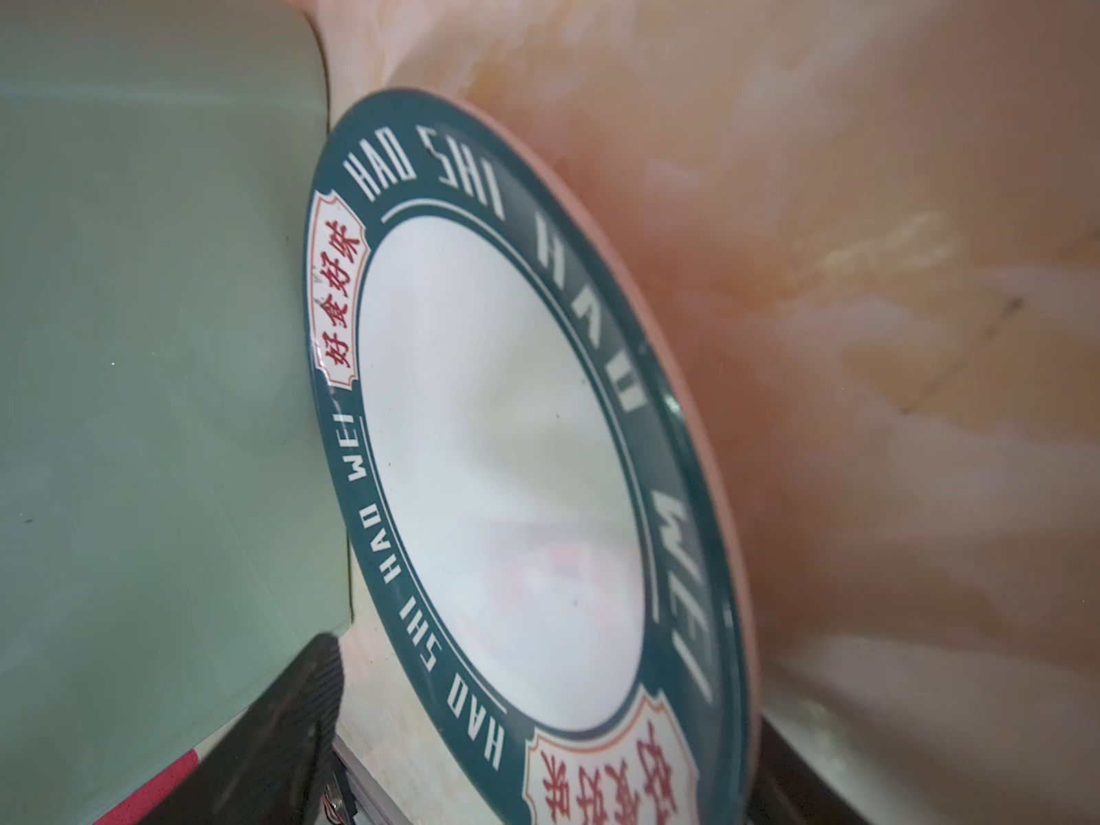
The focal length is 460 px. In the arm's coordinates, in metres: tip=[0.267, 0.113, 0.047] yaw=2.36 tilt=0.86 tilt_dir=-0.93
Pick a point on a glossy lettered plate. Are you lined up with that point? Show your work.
Glossy lettered plate: pixel (523, 470)
Spot straight below the gripper: (581, 585)
Error right in the image ≈ -0.019 m
Error up in the image ≈ 0.022 m
Image right, in the arm's axes = (cos(yaw), sin(yaw)) = (cos(2.36), sin(2.36)) = (-0.710, 0.704)
Image up, in the arm's axes = (-sin(yaw), cos(yaw)) = (-0.704, -0.710)
Move = error right × image right + error up × image up = -0.019 × (-0.710, 0.704) + 0.022 × (-0.704, -0.710) = (-0.002, -0.029) m
Target = tip + move = (0.267, 0.113) + (-0.002, -0.029) = (0.265, 0.084) m
Distance to move = √((-0.002)² + (-0.029)²) = 0.029 m
Lined up (within 0.02 m)? 0.029 ≥ 0.02, so no
